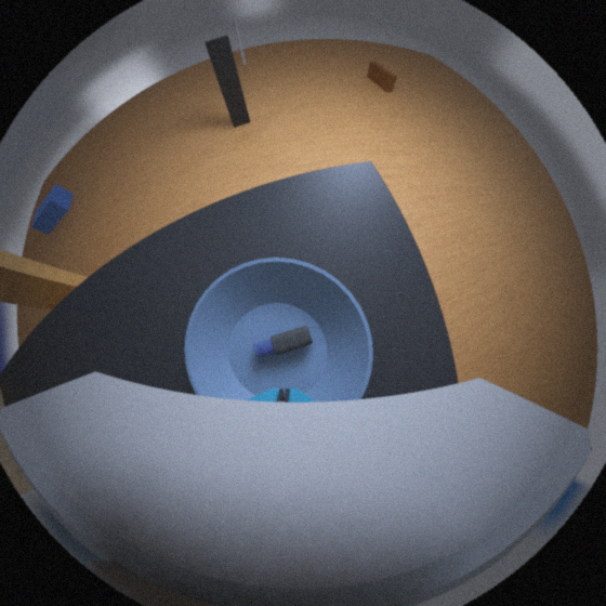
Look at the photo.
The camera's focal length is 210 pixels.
How much should the claw move across and up or down to aim at the plate located at (267,312) (inches)?
left 0.7, up 1.7

From where the fingers are now, what move reaches the point at (397,248)? Give all three directions. [inches]
right 3.9, up 4.0, forward 2.7

How would the gripper need to translate, in its own coordinates, for its tips to touch the point at (302,333) (inches)?
right 0.4, up 1.1, forward 1.7

Gripper needs to face the point at (315,334). What's the shift across and up/down (inches)?
right 0.8, up 1.0

fingertips to the plug located at (284,342), forward component along the approach axis only (inches)? Just the number.
1.7

Along the approach direction, how far must the gripper still advance to reach the point at (315,334) (inches)? Just the number.
2.2

What's the along-axis gap between the gripper tips and the plate located at (267,312) (inches)? Just the number.
2.3

